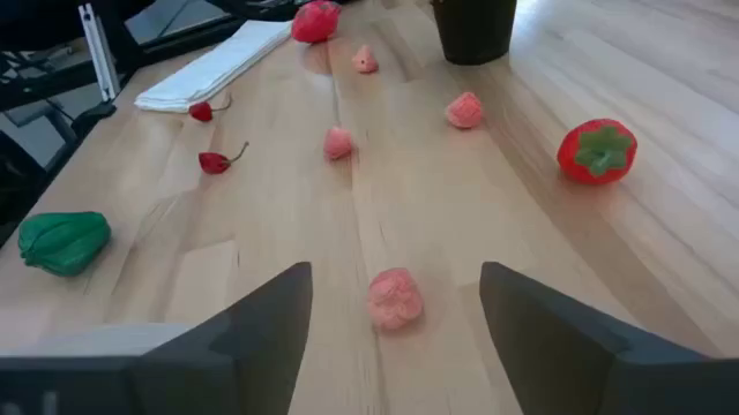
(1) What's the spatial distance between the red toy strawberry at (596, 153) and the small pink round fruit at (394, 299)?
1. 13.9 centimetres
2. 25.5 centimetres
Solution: 1.
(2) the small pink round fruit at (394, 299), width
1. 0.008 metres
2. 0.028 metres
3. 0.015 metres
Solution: 2.
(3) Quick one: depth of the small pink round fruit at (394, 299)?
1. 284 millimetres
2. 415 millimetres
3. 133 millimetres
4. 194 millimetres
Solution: 4.
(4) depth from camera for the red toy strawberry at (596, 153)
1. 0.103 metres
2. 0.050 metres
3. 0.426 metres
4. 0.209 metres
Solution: 4.
